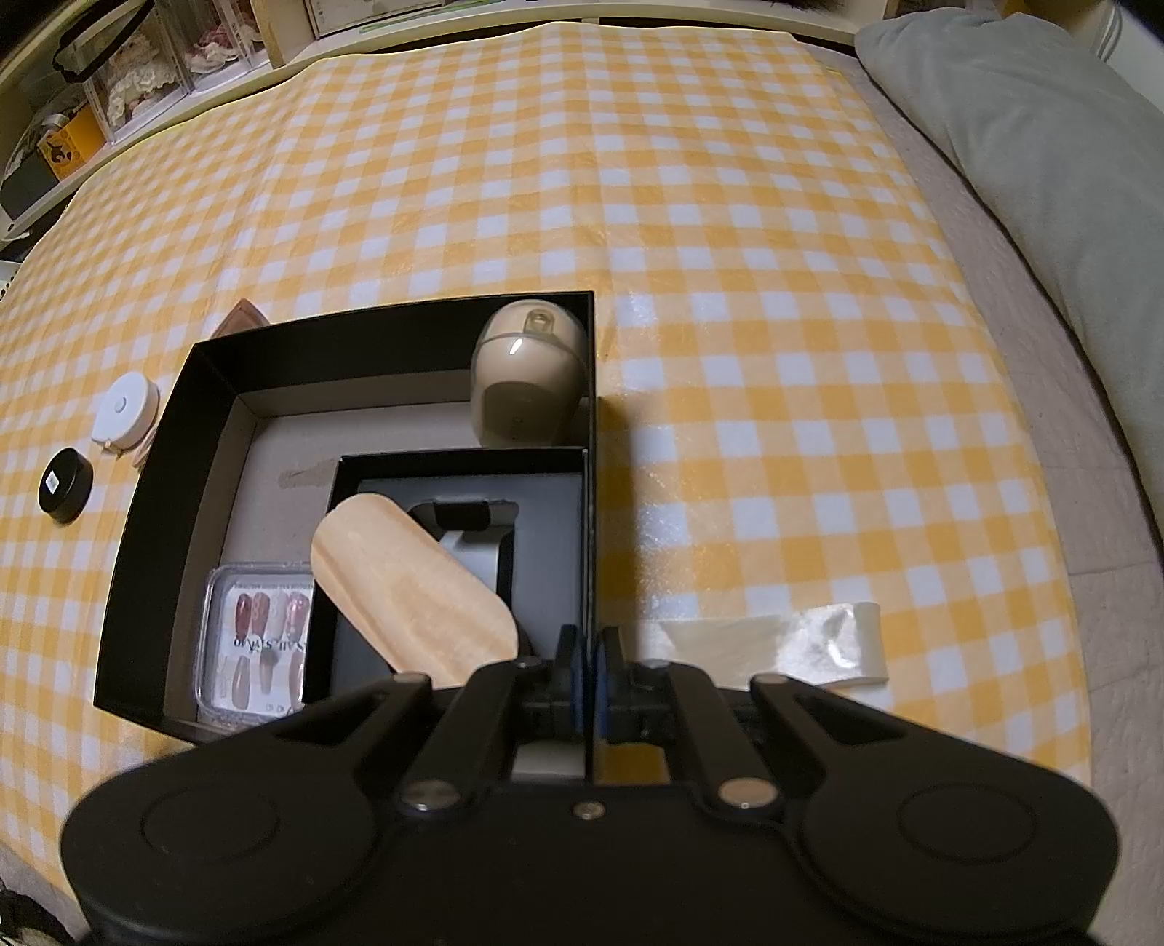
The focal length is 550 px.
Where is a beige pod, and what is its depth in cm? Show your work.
Position in the image: (528, 386)
Opposite edges: (470, 373), (588, 373)
Span in the image = 588 − 470 = 118 px
Actual span ≈ 4.7 cm
Distance = focal length × actual span / span in the image = 550 × 4.7 / 118 = 21.9 cm
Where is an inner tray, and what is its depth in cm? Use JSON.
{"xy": [464, 467], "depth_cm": 21.5}
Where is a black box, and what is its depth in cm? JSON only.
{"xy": [175, 407], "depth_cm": 19.4}
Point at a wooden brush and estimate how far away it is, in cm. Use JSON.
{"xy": [414, 588], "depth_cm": 17.0}
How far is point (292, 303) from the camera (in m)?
0.308
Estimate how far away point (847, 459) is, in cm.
26.5
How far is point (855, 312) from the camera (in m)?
0.299
